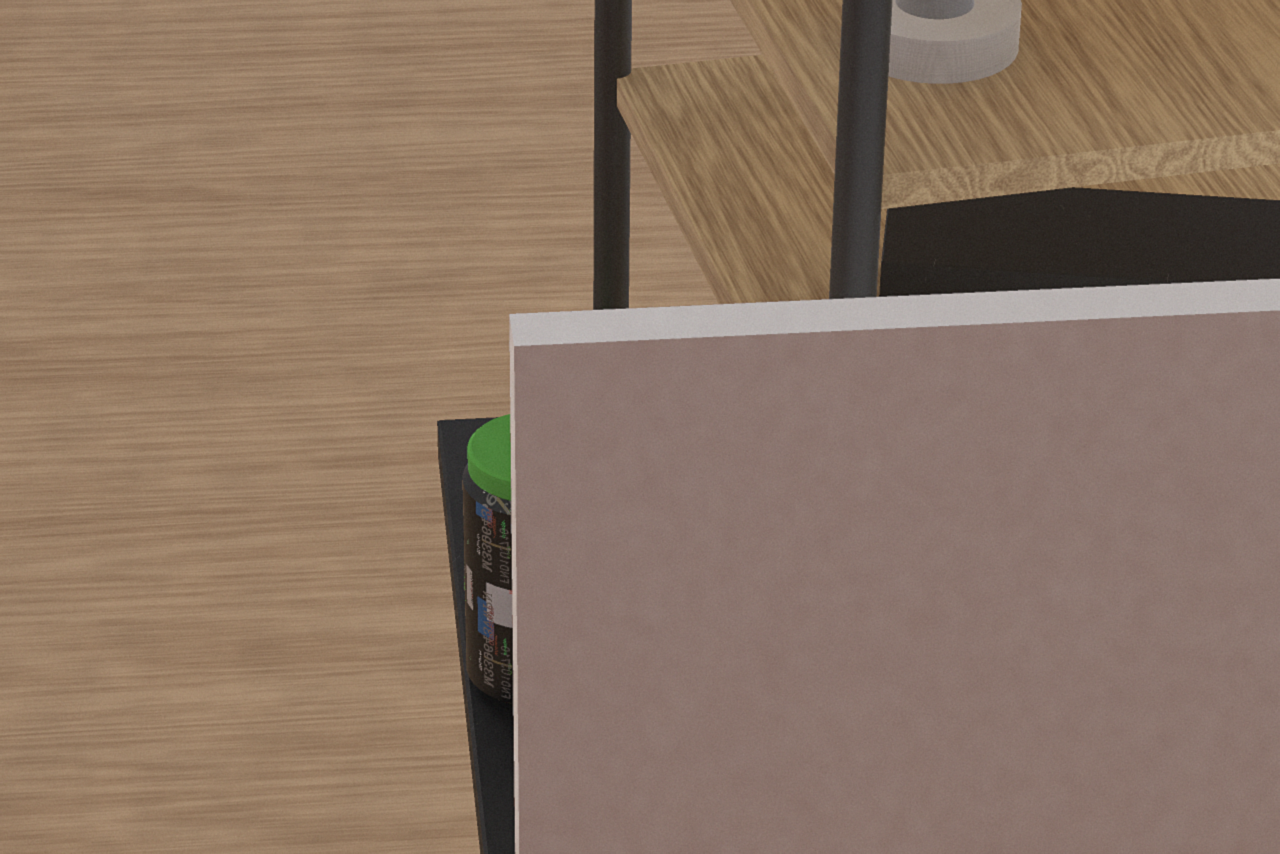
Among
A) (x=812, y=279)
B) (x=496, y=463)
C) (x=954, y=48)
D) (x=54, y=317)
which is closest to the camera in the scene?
(x=954, y=48)

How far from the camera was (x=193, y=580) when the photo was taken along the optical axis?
3.155m

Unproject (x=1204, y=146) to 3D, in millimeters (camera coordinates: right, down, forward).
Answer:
(220, -109, 1401)

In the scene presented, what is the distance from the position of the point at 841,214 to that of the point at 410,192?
239.7cm

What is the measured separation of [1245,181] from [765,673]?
54.4 centimetres

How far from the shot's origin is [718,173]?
1.689 m

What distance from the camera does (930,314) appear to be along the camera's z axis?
1179mm

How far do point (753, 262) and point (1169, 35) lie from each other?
0.238 m

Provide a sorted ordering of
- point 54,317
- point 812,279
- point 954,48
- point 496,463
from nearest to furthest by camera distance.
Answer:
point 954,48
point 812,279
point 496,463
point 54,317

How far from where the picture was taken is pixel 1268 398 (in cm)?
120.3

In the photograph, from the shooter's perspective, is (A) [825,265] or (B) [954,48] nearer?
(B) [954,48]

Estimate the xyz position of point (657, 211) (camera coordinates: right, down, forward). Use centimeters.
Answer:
(1.8, -22.3, 371.4)

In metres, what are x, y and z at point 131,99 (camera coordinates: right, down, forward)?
(-0.553, -0.356, 3.909)

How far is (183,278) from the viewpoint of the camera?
359.0cm

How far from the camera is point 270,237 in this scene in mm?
3660

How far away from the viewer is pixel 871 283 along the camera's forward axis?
4.553 feet

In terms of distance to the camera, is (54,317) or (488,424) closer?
(488,424)

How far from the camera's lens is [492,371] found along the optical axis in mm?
3450

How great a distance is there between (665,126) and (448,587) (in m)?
1.462

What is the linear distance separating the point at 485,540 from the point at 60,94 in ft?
7.255

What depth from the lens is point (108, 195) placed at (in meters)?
3.730

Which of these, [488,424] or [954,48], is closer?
[954,48]
